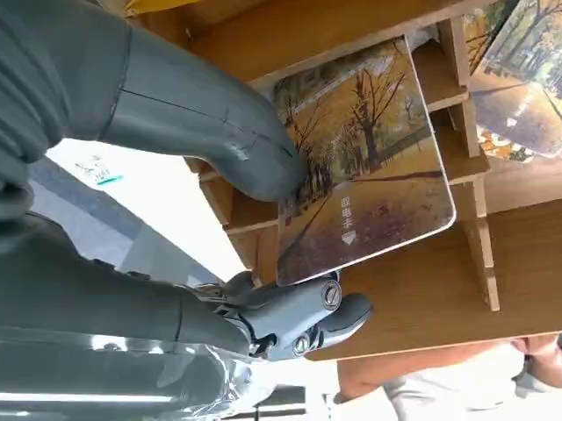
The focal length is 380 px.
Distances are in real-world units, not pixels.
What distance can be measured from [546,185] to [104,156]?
251 millimetres

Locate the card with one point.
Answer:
[363, 166]

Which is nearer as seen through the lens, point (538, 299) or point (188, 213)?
point (538, 299)

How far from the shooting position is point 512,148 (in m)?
0.180

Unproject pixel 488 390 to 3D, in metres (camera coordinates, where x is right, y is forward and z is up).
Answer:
(0.459, 0.816, -0.400)

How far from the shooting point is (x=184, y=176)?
292 millimetres

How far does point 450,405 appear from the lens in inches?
32.55

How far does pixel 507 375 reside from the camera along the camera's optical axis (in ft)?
2.780

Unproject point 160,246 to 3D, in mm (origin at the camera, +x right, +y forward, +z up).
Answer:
(-428, 1362, -127)

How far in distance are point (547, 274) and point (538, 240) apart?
0.064ft

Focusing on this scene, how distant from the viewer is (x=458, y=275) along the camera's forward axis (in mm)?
206

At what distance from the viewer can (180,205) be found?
324 millimetres

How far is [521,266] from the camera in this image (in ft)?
0.640

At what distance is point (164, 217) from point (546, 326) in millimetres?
284

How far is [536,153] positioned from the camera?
181 millimetres

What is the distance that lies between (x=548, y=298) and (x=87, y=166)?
0.877ft

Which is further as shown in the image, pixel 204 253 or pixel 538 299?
pixel 204 253

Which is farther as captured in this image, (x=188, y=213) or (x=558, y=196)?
(x=188, y=213)
